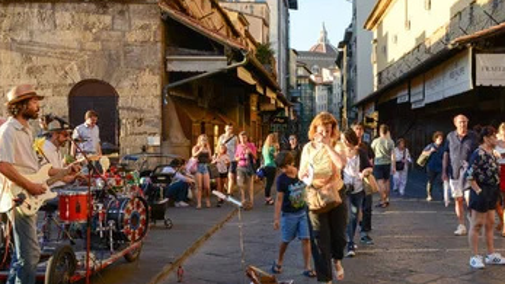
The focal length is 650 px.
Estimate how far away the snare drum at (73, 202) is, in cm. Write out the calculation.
Endpoints: (75, 189), (75, 222)
Physical span: about 28.3 cm
Span in pixels = 222 - 189 = 33 px
Depth = focal length * physical span / span in pixels = 650 * 28.3 / 33 = 557.4 cm
